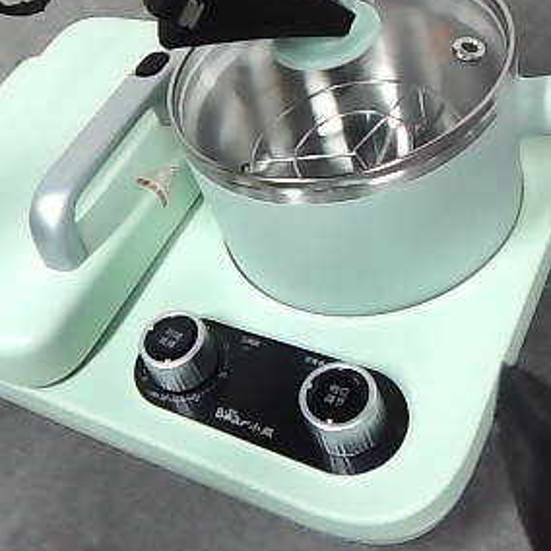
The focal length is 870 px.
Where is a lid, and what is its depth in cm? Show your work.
Position in the image: (439, 47)
Endpoints: (182, 139), (512, 19)
Size in the image = √((512 − 182)² + (139 − 19)²) = 351 px
Actual size ≈ 15.3 cm
Distance = focal length × actual size / size in the image = 870 × 15.3 / 351 = 37.9 cm
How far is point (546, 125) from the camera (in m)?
0.387
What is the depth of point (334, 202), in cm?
35.6
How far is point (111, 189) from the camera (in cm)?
45.4
